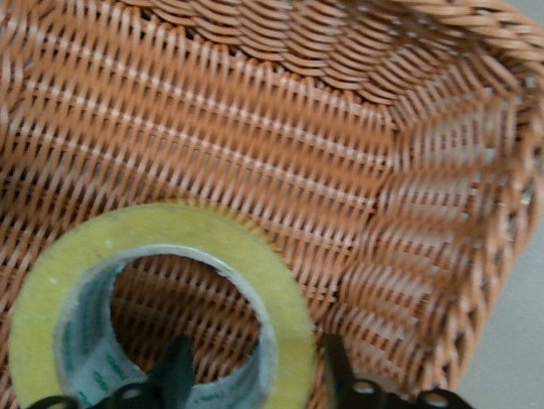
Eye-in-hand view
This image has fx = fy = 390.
Is point (164, 309) at less than 30 centimetres from the camera?
yes
Is point (137, 249) at less than 7 centimetres from the camera?
no
Is point (403, 48) at less than 7 centimetres from the camera?
no
Is point (85, 37) at less than 10 centimetres from the camera?
no
Is point (230, 277) at less than 20 centimetres from the camera?
yes
